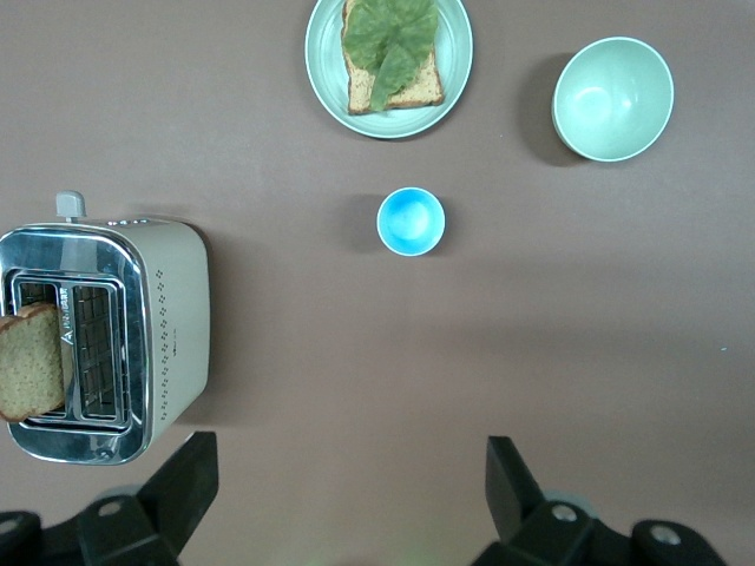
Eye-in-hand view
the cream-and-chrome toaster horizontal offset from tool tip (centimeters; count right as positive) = -23.5
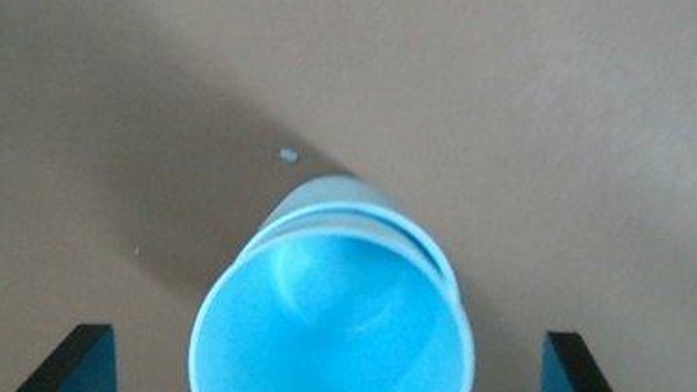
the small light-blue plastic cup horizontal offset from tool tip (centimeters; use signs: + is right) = -0.7
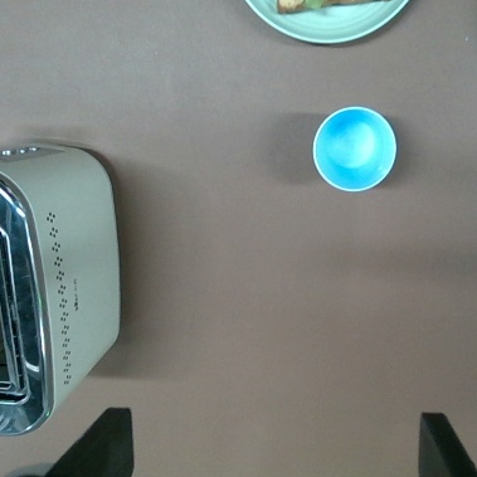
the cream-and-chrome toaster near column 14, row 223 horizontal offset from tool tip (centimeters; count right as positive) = -22.2
